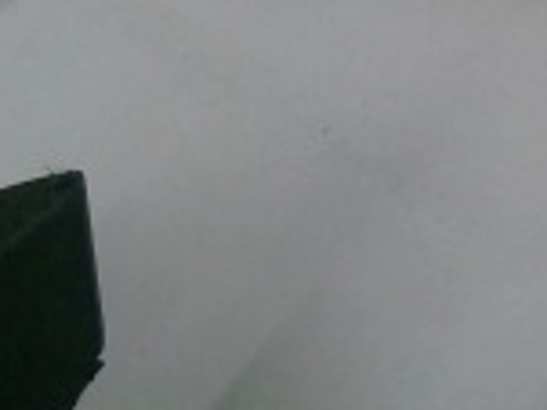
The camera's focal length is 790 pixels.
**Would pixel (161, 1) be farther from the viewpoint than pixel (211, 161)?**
Yes

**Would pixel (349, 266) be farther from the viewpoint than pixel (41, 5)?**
No

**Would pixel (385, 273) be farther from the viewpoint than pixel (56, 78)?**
No

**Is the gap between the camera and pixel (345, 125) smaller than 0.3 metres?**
Yes

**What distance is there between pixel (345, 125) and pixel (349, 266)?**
0.031 metres

